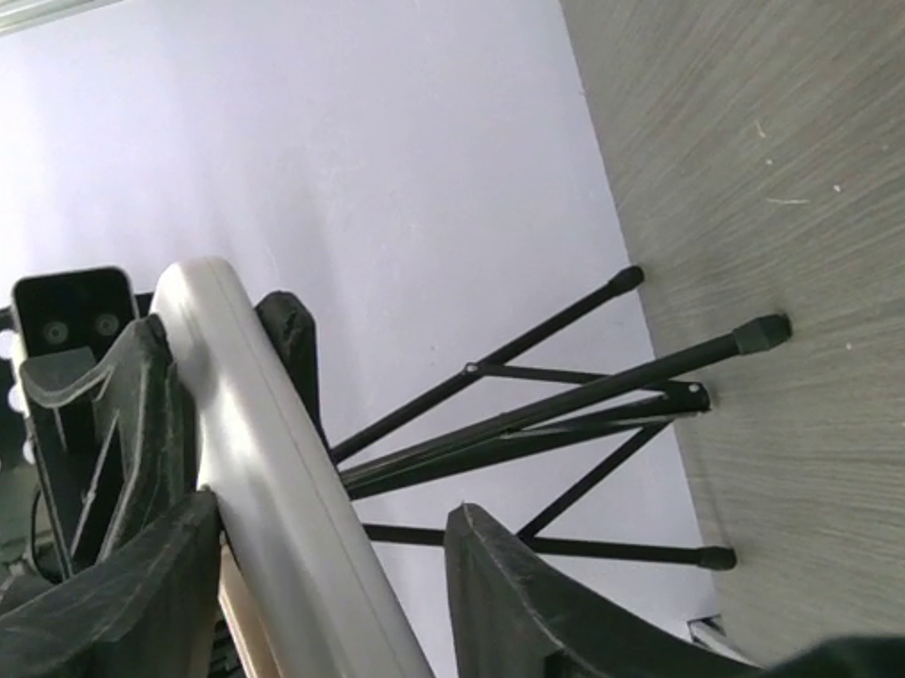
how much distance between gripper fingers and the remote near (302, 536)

2.4 cm

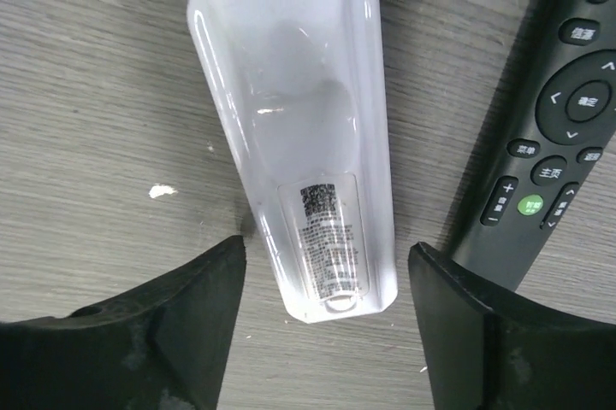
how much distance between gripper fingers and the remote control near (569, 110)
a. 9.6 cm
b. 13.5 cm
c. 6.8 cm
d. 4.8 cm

a.

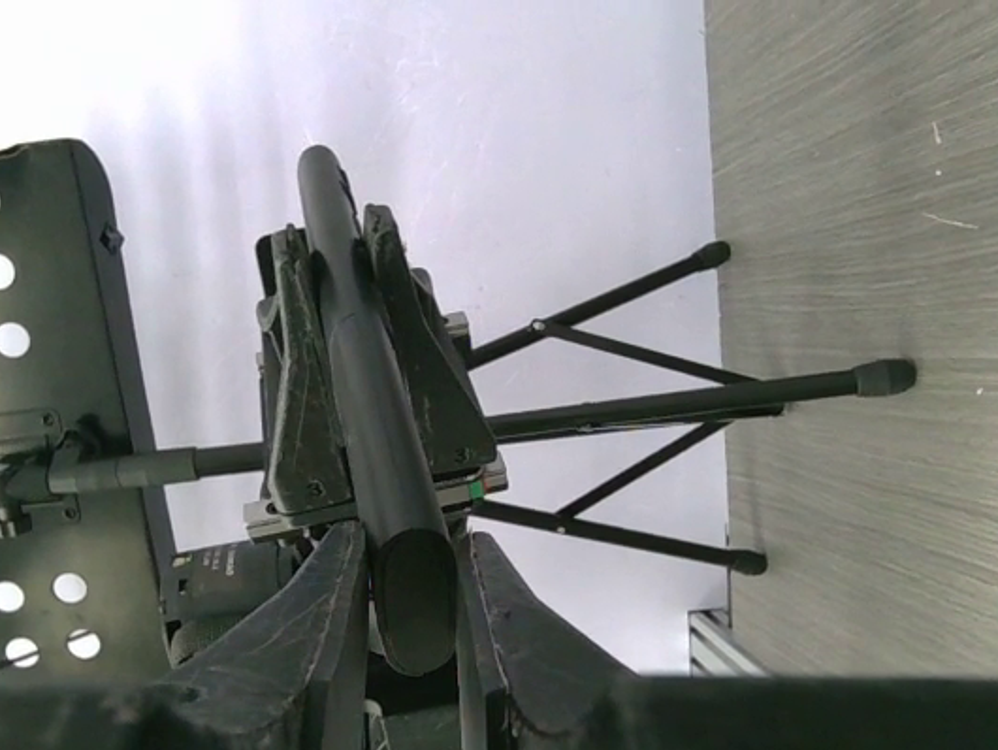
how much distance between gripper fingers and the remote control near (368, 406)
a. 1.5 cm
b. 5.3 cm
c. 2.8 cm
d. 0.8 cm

c.

